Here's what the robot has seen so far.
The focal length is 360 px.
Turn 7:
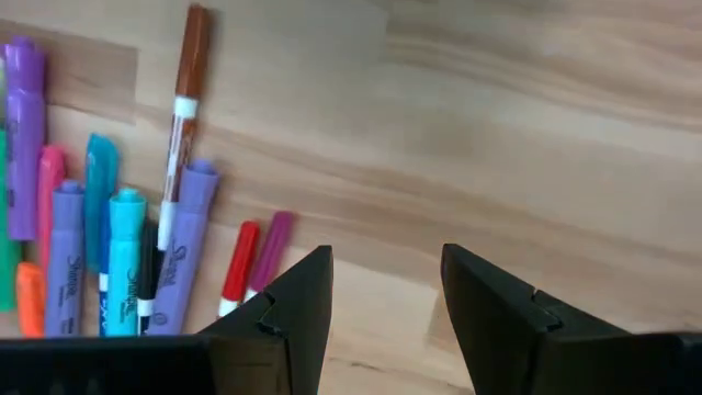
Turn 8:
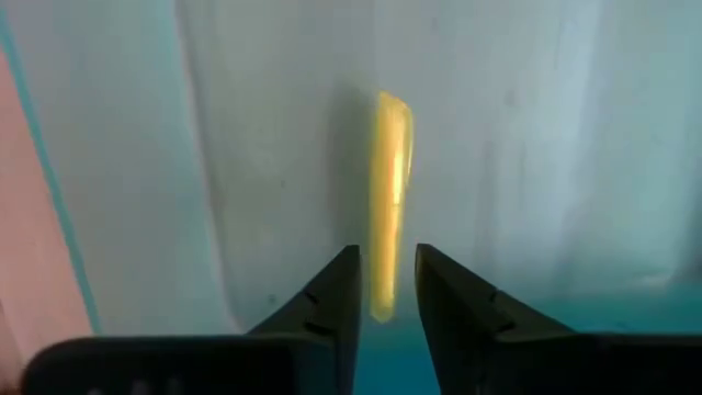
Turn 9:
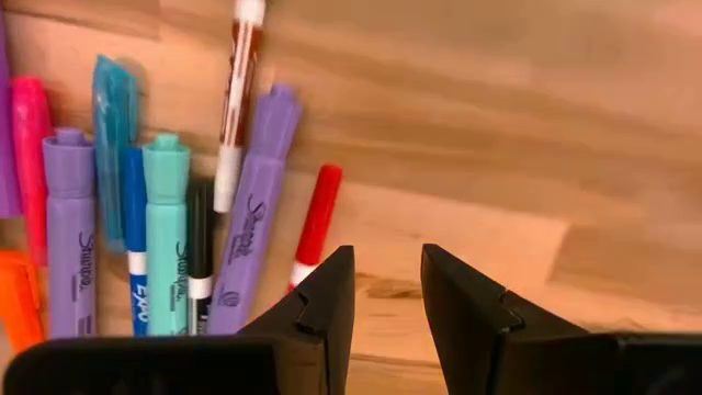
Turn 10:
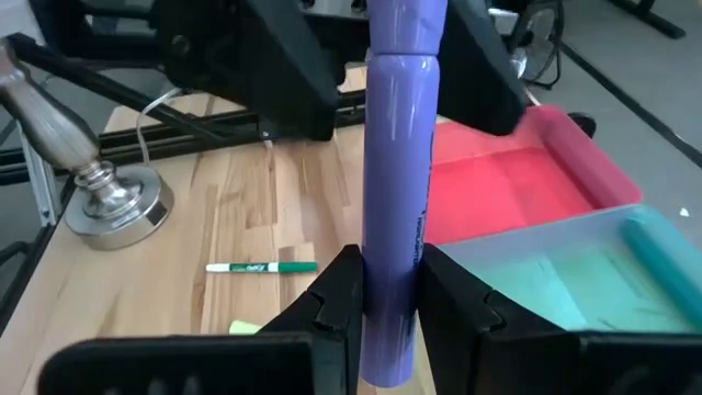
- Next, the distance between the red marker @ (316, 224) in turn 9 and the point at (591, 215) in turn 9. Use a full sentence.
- The vector from the red marker @ (316, 224) in turn 9 to the point at (591, 215) in turn 9 has a length of 12.5cm.
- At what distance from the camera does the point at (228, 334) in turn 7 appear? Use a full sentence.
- The depth at the point at (228, 334) in turn 7 is 5.8cm.
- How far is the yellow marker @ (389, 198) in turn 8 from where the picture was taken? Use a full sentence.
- Relative to the camera, the yellow marker @ (389, 198) in turn 8 sits at a depth of 13.1cm.
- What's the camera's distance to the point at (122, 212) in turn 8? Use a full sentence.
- Seen from the camera, the point at (122, 212) in turn 8 lies at a depth of 12.1cm.
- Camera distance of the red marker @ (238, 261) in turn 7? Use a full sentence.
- The red marker @ (238, 261) in turn 7 lies at roughly 19.5cm from the camera.
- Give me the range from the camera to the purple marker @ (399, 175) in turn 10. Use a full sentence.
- Judging by eye, the purple marker @ (399, 175) in turn 10 is 8.2cm from the camera.
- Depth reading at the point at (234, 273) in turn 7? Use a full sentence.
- Along the camera's viewing axis, the point at (234, 273) in turn 7 is 19.7cm out.
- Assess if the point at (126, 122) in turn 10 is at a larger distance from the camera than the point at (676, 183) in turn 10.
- nope
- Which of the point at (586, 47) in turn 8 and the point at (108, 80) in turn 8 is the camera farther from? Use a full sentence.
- Of the point at (586, 47) in turn 8 and the point at (108, 80) in turn 8, the one farther from the camera is the point at (586, 47) in turn 8.
